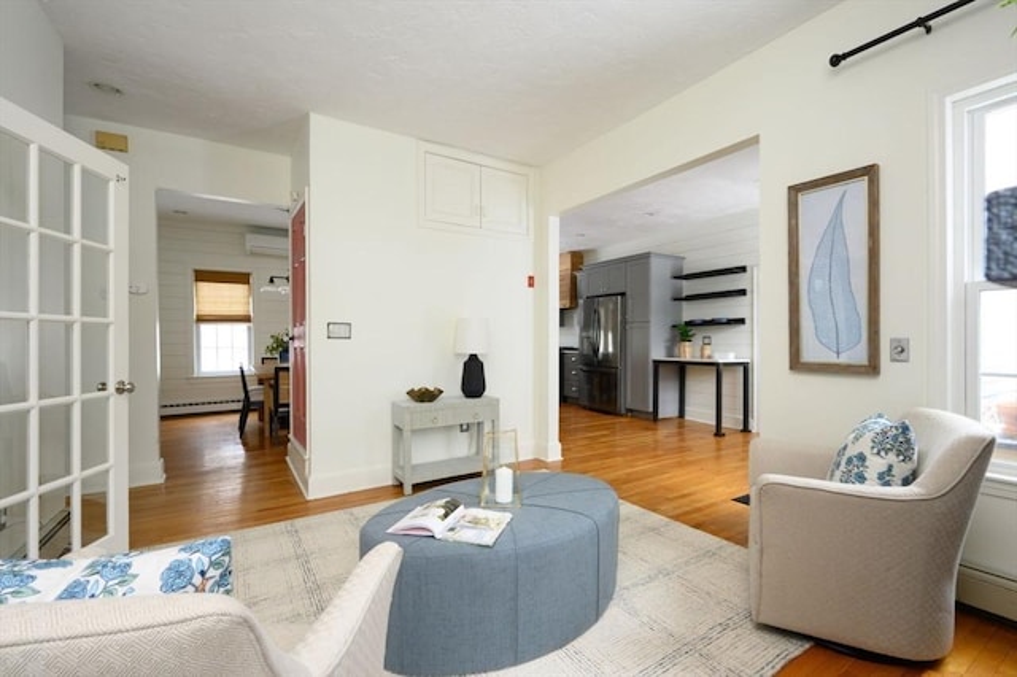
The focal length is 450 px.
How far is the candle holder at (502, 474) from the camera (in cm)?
196.6
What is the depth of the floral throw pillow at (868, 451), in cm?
166.3
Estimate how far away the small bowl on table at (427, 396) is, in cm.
355.1
